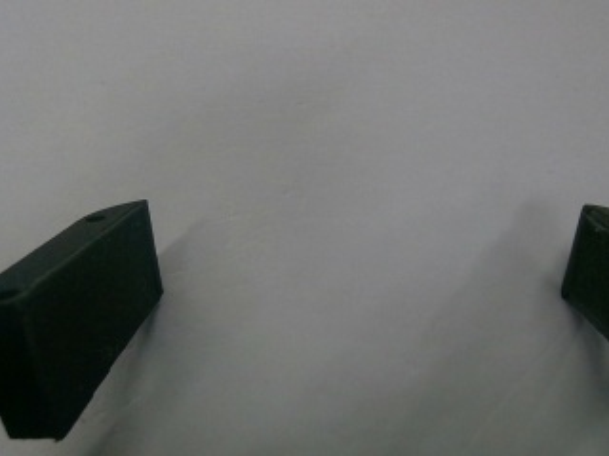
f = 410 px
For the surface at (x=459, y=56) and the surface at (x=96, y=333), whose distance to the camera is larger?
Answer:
the surface at (x=459, y=56)
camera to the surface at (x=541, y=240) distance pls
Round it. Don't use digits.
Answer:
ten centimetres
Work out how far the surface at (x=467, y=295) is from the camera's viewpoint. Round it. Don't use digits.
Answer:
nine centimetres
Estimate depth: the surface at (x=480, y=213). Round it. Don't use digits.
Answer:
ten centimetres
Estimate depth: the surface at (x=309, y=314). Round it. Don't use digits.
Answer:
nine centimetres
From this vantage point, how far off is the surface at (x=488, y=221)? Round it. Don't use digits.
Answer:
ten centimetres
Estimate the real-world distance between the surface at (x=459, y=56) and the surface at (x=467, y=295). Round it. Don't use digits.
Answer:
eight centimetres
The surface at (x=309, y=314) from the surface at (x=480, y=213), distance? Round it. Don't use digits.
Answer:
five centimetres
